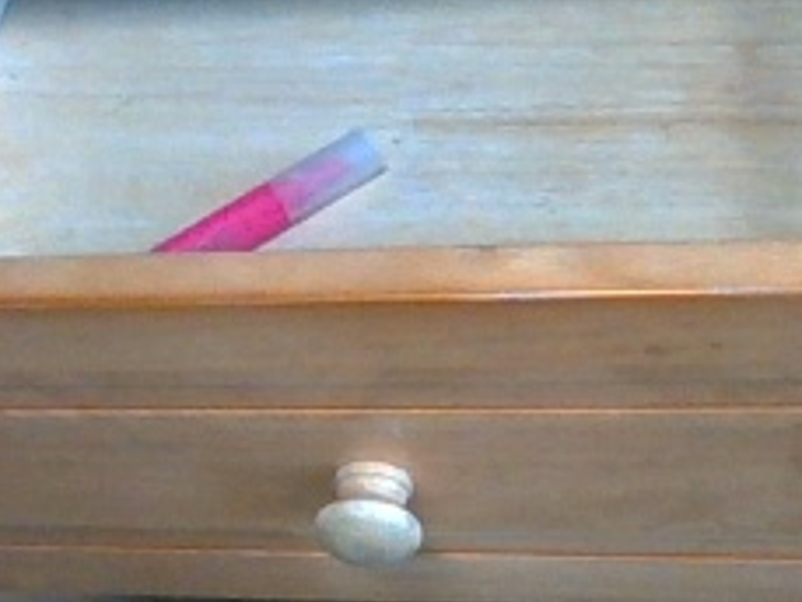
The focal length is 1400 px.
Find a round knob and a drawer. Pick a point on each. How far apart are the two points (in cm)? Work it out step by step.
Round knob: at (369, 530), depth: about 31.5 cm
Drawer: at (758, 278), depth: about 26.0 cm
Difference across the image: about 9.1 cm
Depth difference = 31.5 - 26.0 = 5.5 cm
Straight-line distance = sqrt(difference across the image^2 + depth difference^2) = sqrt(9.1^2 + 5.5^2) = 10.6 cm
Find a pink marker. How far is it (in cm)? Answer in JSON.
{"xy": [250, 222], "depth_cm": 42.1}
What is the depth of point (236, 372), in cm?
29.9
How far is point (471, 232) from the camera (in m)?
0.42
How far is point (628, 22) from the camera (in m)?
0.46
